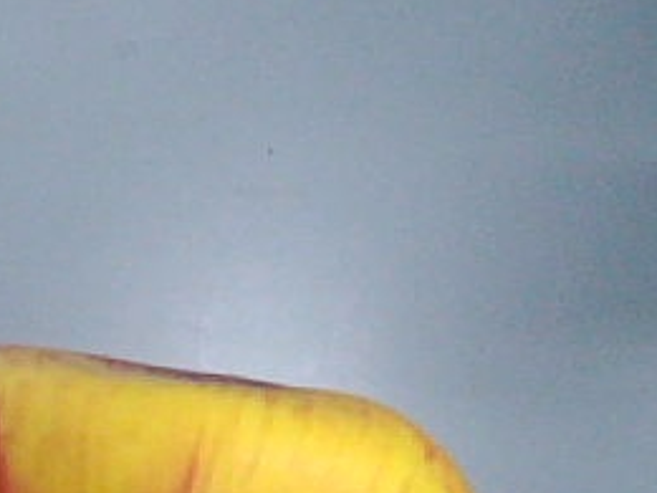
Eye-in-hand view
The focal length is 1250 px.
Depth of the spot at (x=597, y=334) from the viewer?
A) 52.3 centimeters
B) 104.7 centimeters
B
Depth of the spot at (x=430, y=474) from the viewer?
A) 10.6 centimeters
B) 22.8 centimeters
A
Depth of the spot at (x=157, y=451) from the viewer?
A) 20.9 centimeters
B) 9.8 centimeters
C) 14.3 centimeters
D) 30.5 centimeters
B
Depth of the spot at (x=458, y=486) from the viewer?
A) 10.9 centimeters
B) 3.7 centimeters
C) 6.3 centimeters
A
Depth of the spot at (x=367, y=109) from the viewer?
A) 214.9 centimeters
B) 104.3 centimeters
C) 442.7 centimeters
B
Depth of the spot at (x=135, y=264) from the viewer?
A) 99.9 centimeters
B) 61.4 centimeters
A
